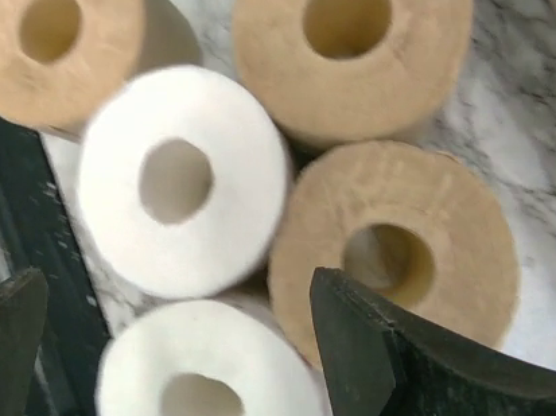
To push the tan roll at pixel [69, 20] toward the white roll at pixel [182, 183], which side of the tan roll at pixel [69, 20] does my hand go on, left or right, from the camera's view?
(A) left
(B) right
(A) left
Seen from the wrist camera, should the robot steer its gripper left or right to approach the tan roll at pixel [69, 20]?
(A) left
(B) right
(A) left
